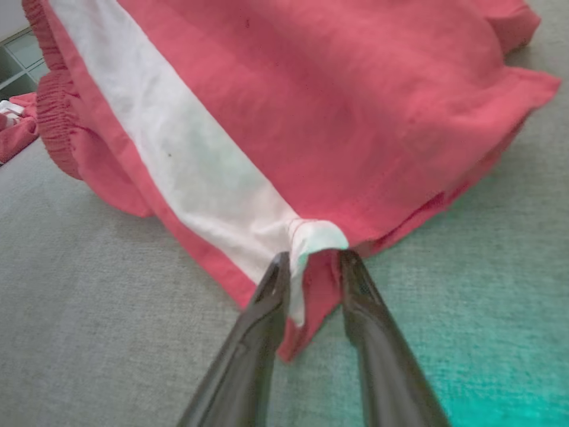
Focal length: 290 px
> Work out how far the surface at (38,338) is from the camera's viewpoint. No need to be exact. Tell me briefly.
Depth: 6 inches.
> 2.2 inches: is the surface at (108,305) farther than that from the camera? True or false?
true
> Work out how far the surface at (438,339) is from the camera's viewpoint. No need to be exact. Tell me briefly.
Roughly 3 inches from the viewpoint.
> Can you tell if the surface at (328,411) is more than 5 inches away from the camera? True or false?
false
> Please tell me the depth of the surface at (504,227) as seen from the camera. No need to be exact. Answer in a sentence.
The camera is 4 inches from the surface at (504,227).
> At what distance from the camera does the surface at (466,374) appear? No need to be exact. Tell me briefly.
Around 3 inches.
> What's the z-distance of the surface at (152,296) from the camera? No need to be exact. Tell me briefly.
5 inches or so.
